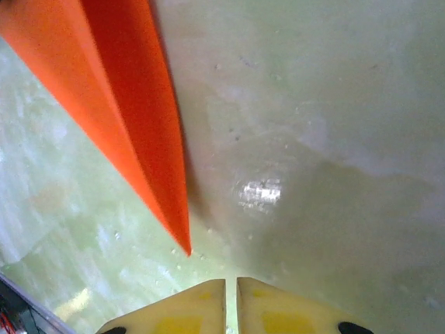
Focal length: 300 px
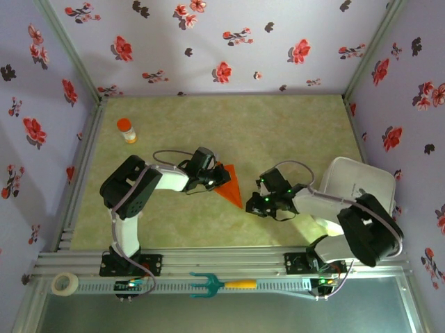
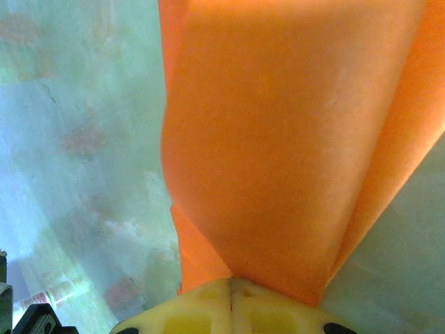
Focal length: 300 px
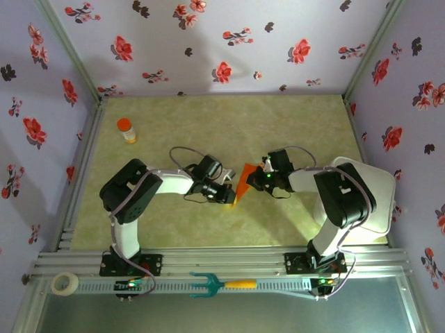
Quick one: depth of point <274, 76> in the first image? ~74 mm
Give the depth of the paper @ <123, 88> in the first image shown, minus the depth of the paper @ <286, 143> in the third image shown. 33 mm
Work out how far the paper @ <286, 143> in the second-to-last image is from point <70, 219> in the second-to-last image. ~198 mm
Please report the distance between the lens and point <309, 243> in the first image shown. ~83 mm
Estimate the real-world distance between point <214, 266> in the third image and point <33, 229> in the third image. ~334 mm
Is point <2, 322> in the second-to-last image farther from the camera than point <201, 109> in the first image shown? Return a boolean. true
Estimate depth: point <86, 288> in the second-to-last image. ~238 mm
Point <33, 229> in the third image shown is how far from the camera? ~347 mm
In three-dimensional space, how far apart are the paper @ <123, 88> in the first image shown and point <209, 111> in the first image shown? ~30 mm
